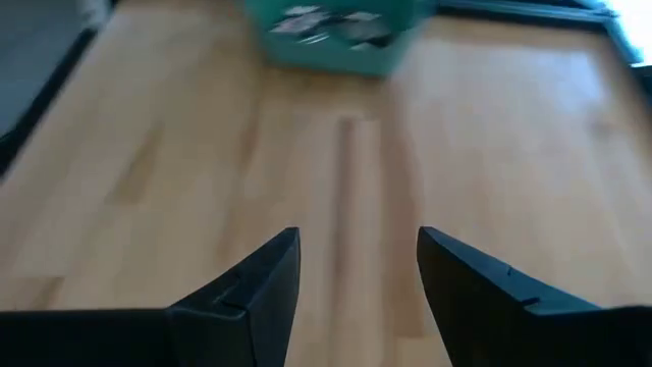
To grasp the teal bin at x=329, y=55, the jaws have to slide left.
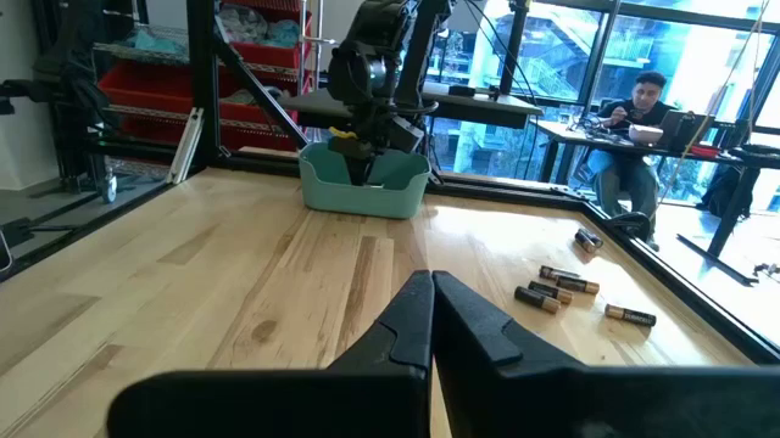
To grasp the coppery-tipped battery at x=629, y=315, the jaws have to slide right.
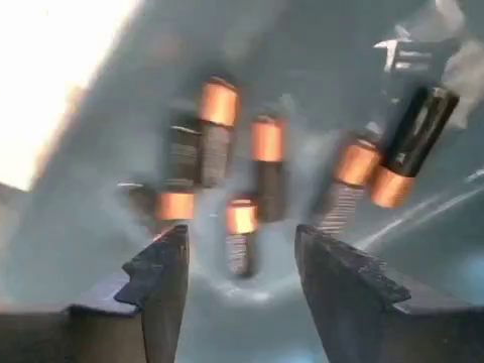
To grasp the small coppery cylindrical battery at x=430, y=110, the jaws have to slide right.
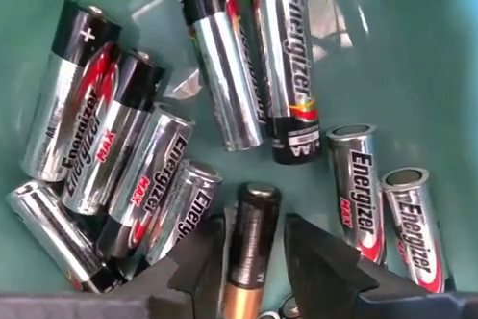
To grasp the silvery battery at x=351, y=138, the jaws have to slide right.
